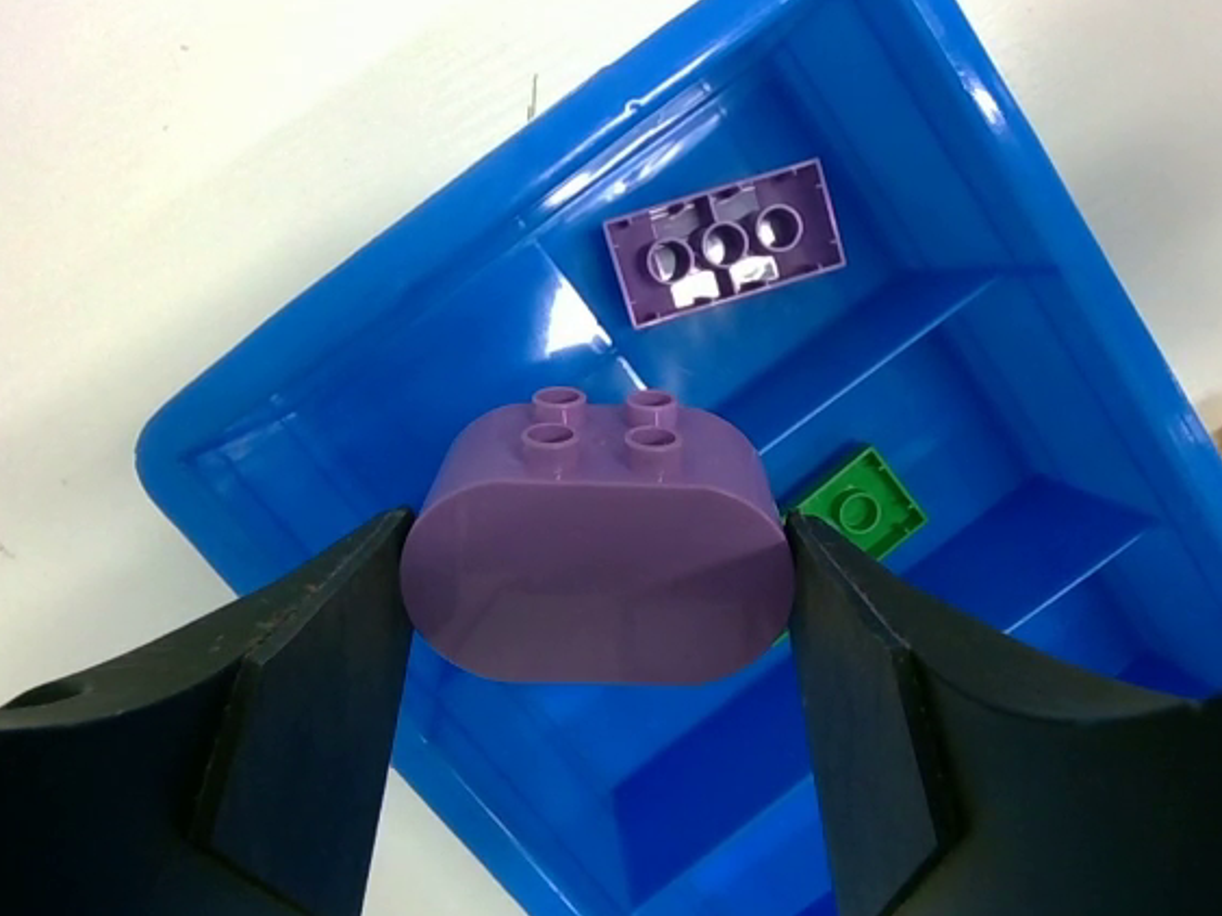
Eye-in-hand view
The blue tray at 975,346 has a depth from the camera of 25.9 centimetres.
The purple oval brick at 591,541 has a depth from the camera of 13.1 centimetres.
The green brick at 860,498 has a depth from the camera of 26.8 centimetres.
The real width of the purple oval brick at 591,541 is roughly 5.8 centimetres.
